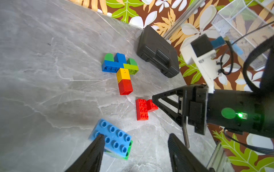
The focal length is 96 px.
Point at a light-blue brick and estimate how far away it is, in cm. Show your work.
Position in the image: (112, 138)
Endpoints: (94, 127), (128, 148)
Size in the image = sqrt((128 - 94)^2 + (148 - 127)^2) = 40 px
Real size ≈ 6.4 cm
Distance = focal length * real size / size in the image = 96 * 6.4 / 40 = 15.4 cm
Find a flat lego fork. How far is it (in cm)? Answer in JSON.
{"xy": [120, 71], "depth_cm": 30.9}
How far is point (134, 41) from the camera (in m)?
0.483
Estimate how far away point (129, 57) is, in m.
0.411
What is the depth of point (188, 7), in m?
0.600
